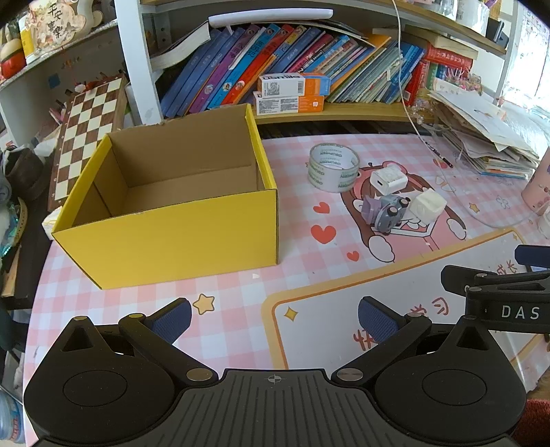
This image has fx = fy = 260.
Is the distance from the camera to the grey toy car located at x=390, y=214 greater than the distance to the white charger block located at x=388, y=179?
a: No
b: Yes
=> a
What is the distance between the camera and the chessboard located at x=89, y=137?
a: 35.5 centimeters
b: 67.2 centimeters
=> a
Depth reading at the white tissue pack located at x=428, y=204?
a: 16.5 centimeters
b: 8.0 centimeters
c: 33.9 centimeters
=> c
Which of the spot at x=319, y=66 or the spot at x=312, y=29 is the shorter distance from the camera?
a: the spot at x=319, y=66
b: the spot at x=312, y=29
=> b
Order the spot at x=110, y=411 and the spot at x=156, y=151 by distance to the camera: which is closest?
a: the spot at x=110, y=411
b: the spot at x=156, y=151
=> a
